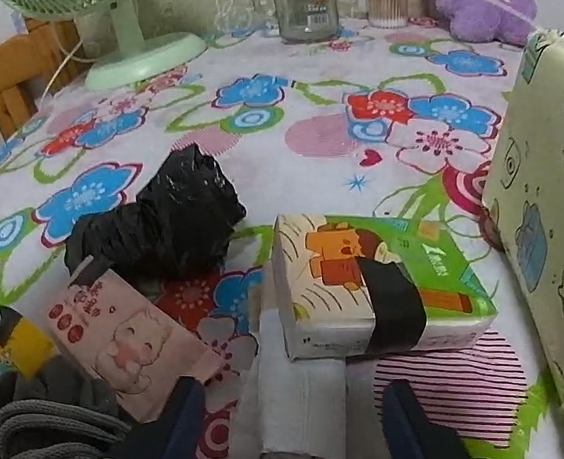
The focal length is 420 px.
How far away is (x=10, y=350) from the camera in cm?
14.3

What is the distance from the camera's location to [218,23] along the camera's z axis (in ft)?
1.97

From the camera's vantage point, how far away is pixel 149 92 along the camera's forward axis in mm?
431

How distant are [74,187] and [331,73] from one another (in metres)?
0.25

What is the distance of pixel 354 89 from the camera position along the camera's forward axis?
0.34 m

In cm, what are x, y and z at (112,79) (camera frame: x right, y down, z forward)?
(-21.3, -19.5, 47.7)

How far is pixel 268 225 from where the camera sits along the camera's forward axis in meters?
0.21

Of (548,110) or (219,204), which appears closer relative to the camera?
(548,110)

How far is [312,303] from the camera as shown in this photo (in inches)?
4.83

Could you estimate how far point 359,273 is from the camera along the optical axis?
0.431 feet

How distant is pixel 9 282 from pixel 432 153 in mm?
276

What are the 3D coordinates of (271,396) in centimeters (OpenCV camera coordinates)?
(-0.3, 5.1, 12.2)

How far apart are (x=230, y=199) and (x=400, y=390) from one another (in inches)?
4.26

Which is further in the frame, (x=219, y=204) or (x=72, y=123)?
(x=72, y=123)

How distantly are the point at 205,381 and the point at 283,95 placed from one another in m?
0.27

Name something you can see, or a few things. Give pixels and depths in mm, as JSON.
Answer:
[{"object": "white folded cloth", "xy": [301, 415], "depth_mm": 115}, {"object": "tissue pack", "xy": [363, 286], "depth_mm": 127}]

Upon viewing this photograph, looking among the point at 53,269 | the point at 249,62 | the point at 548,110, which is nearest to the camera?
the point at 548,110

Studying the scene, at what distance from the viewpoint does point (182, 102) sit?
38.0 centimetres
